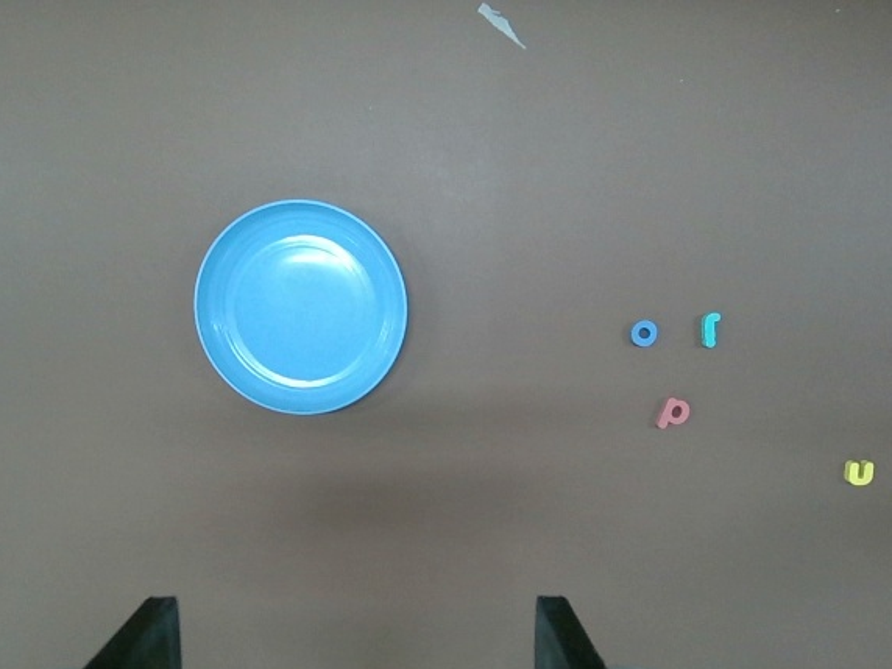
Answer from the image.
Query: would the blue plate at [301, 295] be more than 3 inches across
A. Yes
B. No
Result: A.
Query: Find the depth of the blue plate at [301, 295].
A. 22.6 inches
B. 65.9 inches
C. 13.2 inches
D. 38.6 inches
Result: A.
